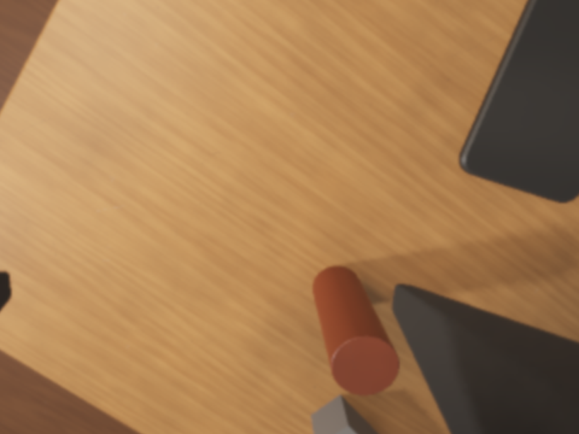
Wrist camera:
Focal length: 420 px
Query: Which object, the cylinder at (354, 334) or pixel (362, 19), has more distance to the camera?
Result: Pixel (362, 19)
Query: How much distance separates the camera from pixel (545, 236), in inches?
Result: 11.3 inches
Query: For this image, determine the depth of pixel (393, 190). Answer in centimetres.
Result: 27.4 centimetres
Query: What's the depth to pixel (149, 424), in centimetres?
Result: 31.4 centimetres
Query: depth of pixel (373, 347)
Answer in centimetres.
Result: 20.4 centimetres
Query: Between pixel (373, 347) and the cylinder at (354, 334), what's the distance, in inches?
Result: 0.4 inches
